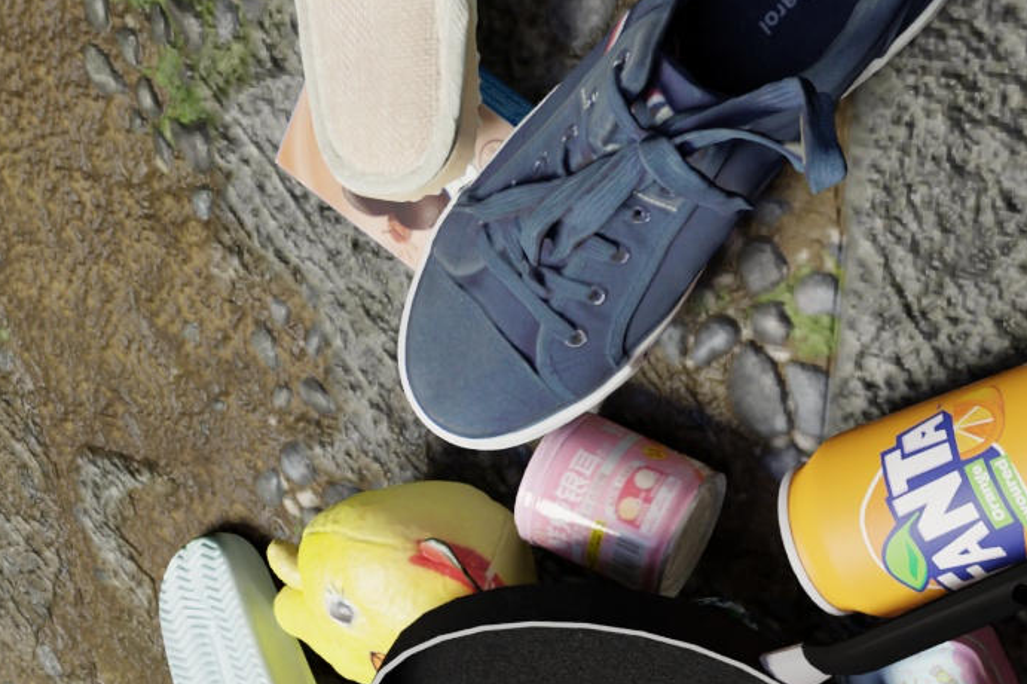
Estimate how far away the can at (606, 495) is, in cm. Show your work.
Edges: (527, 464), (709, 541)
Physical size ~ 9.0 cm
Size in the image = sqrt((709 - 527)**2 + (541 - 464)**2) = 198 px
Focal length ~ 1360 px
Depth = focal length * physical size / size in the image = 1360 * 9.0 / 198 = 61.8 cm
